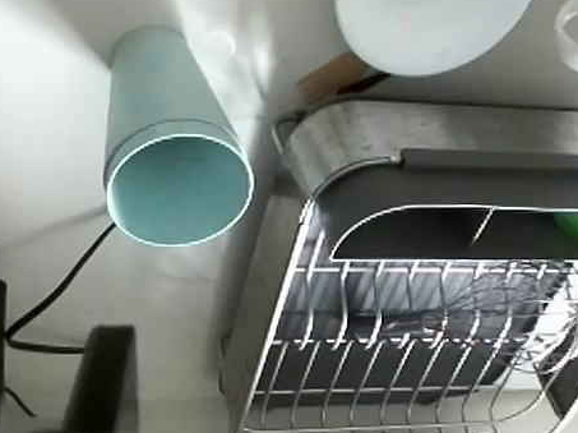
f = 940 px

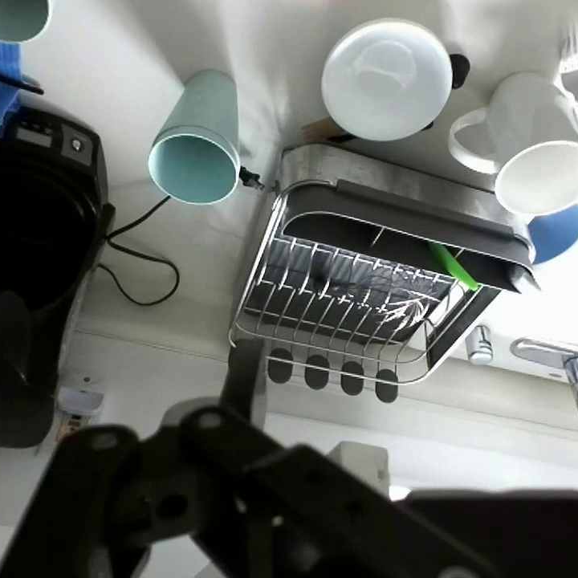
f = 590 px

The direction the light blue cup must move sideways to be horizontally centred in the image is right.
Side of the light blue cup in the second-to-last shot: left.
